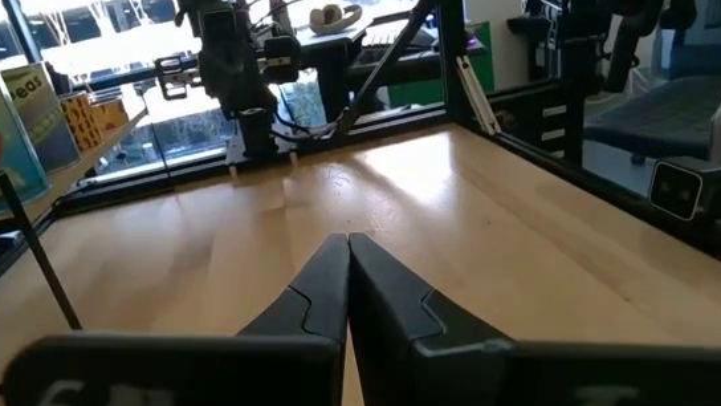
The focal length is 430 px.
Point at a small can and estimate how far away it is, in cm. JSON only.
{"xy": [76, 104], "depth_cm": 46.7}
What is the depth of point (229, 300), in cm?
41.0
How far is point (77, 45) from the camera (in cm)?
291.0
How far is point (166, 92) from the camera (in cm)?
56.5
